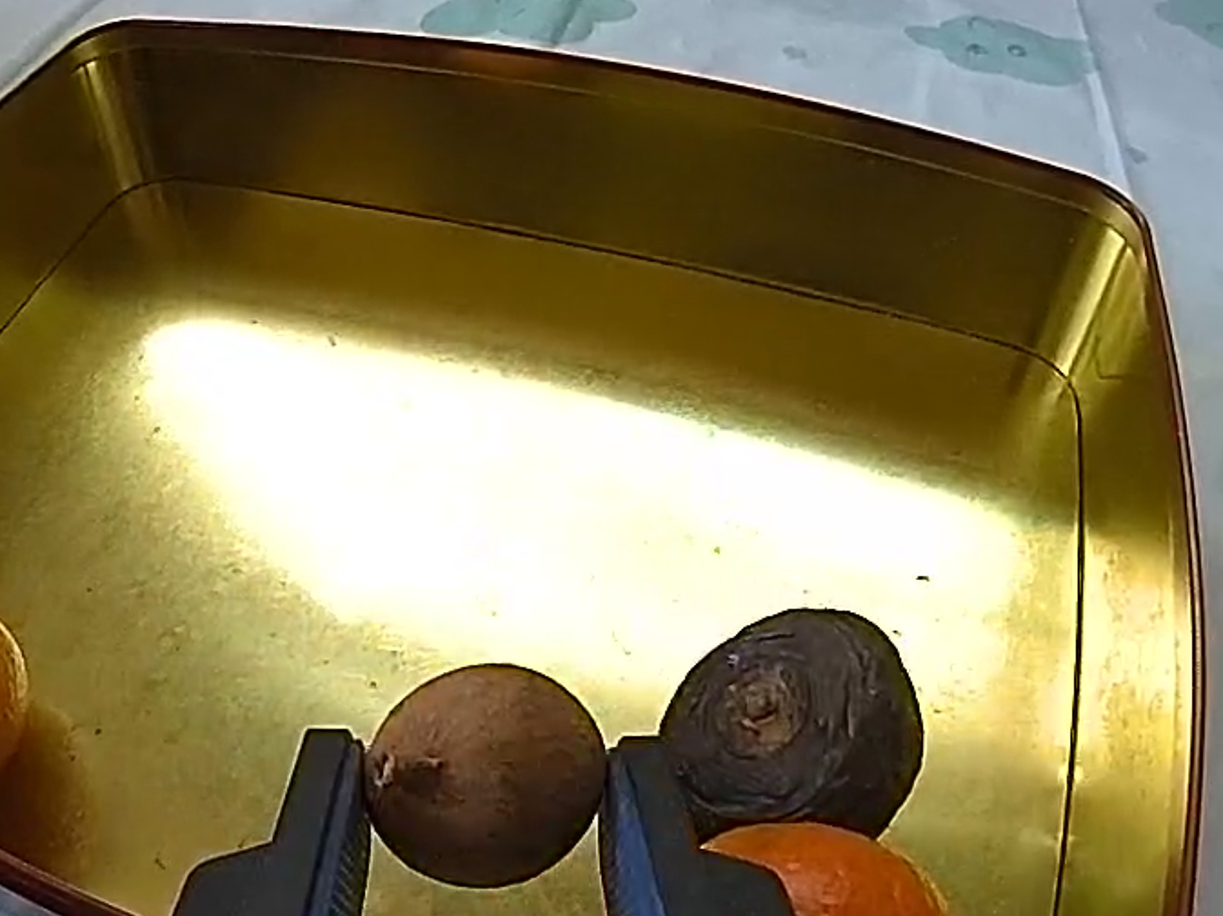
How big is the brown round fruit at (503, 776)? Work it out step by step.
True size ≈ 2.4 cm
Edges: (366, 776), (606, 776)
Apparent size = 606 - 366 = 240 px
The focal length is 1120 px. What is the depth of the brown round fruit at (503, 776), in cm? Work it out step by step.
Depth = focal length · true size / apparent size = 1120 · 2.4 / 240 = 11.2 cm
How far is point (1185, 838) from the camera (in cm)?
10.8
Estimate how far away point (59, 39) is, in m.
0.340
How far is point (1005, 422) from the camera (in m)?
0.214
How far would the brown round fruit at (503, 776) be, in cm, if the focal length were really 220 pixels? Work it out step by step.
Depth = focal length · true size / apparent size = 220 · 2.4 / 240 = 2.2 cm
